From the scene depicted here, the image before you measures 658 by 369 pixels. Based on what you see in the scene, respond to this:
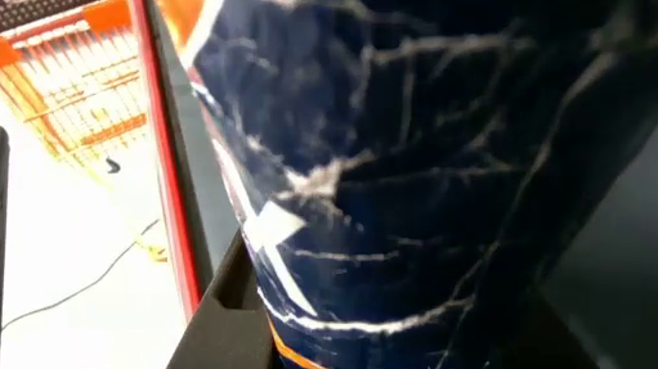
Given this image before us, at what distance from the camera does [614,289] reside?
0.175 m

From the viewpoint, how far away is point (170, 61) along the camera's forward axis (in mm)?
275

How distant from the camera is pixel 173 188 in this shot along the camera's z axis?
0.732 feet

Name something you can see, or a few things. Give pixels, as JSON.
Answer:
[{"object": "orange cart", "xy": [49, 54]}]

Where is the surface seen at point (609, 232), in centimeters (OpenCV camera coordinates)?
(12.9, 2.2, 19.0)

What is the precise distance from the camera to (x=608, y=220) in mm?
194

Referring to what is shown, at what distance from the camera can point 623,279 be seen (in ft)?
0.579

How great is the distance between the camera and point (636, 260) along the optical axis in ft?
0.591

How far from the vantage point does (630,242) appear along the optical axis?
0.185 metres

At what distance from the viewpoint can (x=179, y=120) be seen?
9.83 inches
